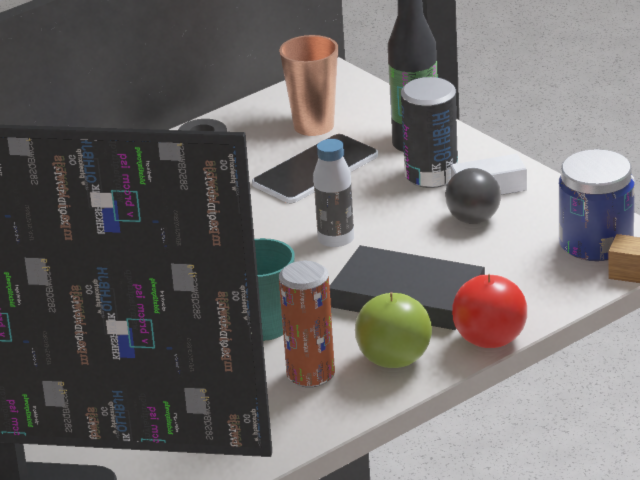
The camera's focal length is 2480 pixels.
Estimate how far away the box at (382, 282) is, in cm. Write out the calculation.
Physical size: about 14.2 cm
Edge pixels: (337, 275), (455, 295)
Size in the image = sqrt((455 - 337)^2 + (295 - 275)^2) = 120 px
Distance from the camera = focal length * physical size / size in the image = 2480 * 14.2 / 120 = 293.5 cm
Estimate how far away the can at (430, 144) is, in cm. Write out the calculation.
Physical size: about 13.4 cm
Edge pixels: (427, 77), (432, 187)
Size in the image = sqrt((432 - 427)^2 + (187 - 77)^2) = 110 px
Distance from the camera = focal length * physical size / size in the image = 2480 * 13.4 / 110 = 302.1 cm
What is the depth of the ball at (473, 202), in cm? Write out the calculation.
Physical size: about 6.5 cm
Edge pixels: (473, 168), (473, 223)
Size in the image = 223 - 168 = 55 px
Distance from the camera = focal length * physical size / size in the image = 2480 * 6.5 / 55 = 293.1 cm
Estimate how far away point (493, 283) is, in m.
2.70
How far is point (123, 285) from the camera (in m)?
2.33
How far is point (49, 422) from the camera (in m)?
2.44
